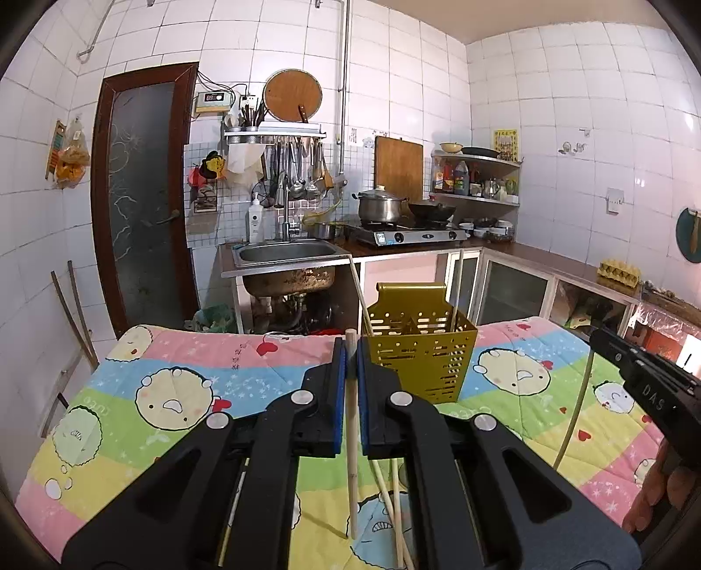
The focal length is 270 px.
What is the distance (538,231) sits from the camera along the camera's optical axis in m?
1.728

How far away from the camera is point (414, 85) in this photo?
1698 millimetres

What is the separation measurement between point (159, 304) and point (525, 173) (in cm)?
279.2

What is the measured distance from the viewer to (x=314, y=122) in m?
1.467

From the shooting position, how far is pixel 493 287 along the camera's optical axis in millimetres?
1613

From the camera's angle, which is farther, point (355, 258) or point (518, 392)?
point (355, 258)

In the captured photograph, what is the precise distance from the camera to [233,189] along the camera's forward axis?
1.384 m

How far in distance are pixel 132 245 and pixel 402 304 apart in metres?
1.594

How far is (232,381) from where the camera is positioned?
39.0 centimetres

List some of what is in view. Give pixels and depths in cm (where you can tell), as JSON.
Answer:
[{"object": "wok", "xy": [432, 210], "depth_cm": 157.0}, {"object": "cartoon-print quilt", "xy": [175, 394], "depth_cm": 33.1}, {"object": "yellow perforated utensil holder", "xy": [420, 355], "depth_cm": 33.5}, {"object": "gas stove", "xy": [407, 234], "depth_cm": 140.7}, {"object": "pale wooden chopstick", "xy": [351, 438]}, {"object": "lidded pot", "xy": [378, 203], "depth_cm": 141.3}]

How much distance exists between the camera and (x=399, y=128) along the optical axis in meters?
1.756

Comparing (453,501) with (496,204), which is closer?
(453,501)

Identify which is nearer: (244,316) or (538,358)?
(538,358)

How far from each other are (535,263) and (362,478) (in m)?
1.523

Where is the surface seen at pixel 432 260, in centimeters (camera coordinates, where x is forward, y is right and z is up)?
(152.8, 47.4, 10.6)

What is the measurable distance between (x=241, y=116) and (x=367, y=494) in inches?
64.73

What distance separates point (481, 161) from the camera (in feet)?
5.972

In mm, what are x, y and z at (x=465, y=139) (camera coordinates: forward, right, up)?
(2081, 1045, 1275)
